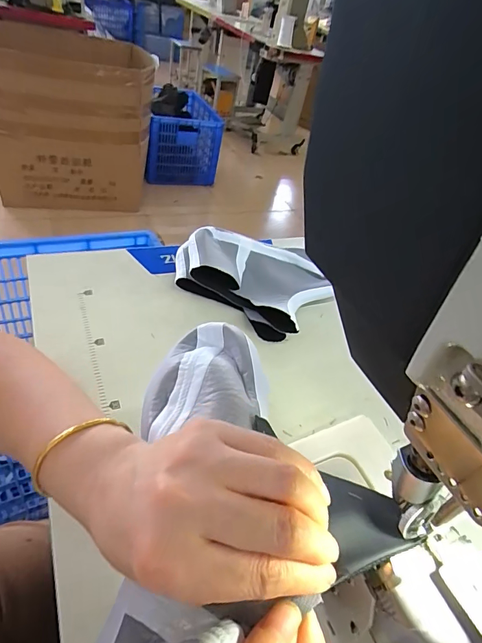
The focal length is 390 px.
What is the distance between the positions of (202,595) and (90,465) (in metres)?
0.092

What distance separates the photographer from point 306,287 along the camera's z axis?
629 millimetres

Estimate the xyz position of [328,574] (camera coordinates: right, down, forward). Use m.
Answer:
(0.040, 0.117, 0.182)

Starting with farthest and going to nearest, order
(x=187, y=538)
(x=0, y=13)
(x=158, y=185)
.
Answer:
(x=158, y=185) → (x=0, y=13) → (x=187, y=538)

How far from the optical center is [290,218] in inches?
102.59

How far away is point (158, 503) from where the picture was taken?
157mm

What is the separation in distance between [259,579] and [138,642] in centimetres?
10.0

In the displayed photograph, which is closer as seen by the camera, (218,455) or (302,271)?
(218,455)

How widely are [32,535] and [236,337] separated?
0.380 meters

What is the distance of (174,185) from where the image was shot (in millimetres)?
2631

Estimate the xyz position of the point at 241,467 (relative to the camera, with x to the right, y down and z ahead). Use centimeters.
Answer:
(0.0, 6.2, 16.9)

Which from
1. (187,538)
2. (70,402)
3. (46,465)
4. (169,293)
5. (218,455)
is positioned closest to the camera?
(187,538)

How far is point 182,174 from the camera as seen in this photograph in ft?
8.752

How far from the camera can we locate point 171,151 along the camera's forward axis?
250.9 cm

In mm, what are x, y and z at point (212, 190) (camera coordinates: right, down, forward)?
(-203, -917, 2774)

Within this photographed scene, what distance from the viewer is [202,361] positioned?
28.1cm

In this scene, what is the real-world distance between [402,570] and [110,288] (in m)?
0.512

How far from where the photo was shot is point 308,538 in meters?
0.160

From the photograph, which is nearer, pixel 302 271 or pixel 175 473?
pixel 175 473

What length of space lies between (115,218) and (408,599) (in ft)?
7.476

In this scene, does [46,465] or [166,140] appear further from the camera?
[166,140]

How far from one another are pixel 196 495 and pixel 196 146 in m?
2.767

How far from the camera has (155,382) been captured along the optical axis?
28.4 centimetres
